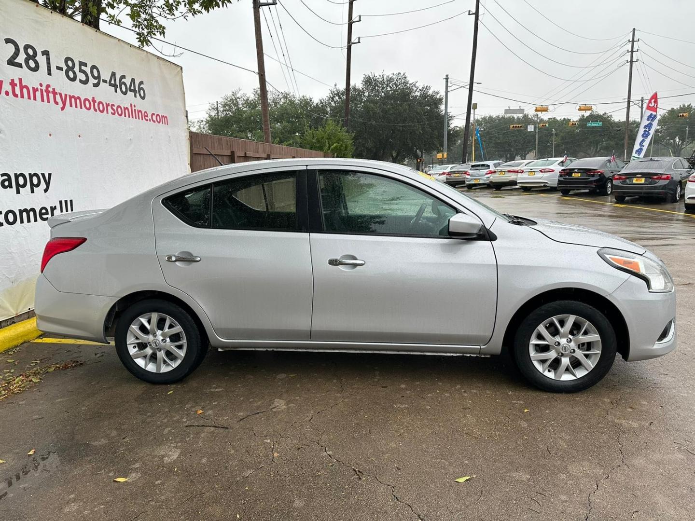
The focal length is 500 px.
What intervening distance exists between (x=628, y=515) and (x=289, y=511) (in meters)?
1.60

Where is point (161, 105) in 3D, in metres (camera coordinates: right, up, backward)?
(-2.81, 2.35, -7.62)

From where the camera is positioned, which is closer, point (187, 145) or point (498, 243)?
point (498, 243)

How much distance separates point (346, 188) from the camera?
362 cm

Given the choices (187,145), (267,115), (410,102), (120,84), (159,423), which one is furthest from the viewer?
(410,102)

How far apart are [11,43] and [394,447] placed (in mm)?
5185

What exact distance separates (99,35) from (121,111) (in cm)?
92

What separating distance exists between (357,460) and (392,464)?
19cm

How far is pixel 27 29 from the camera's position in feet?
16.8

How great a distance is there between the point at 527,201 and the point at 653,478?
1804 cm

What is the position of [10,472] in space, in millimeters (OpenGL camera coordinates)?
(-1874, -1176, -2793)

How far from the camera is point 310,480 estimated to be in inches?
105

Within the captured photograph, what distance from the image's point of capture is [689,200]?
14211 millimetres

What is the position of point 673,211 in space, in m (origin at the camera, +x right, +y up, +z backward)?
(9.92, 1.51, -15.30)

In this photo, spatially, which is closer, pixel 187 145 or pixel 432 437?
pixel 432 437

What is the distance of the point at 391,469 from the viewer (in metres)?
2.76

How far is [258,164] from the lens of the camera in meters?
3.74

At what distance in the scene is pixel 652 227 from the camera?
39.2 feet

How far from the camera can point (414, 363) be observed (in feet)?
13.6

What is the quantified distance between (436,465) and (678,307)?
4100mm

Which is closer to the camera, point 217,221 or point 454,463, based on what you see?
point 454,463

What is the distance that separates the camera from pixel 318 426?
10.5 ft

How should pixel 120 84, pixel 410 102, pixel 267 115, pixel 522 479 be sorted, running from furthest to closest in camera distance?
pixel 410 102 → pixel 267 115 → pixel 120 84 → pixel 522 479
